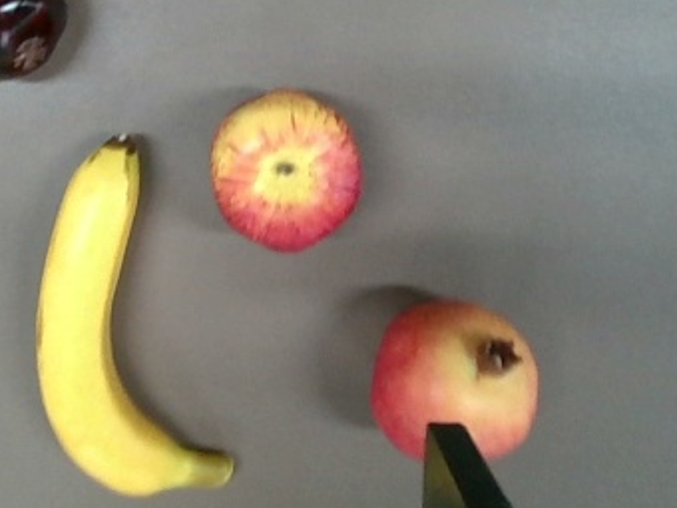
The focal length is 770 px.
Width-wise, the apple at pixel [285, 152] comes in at 0.066 meters.
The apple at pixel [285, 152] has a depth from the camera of 0.334 meters.
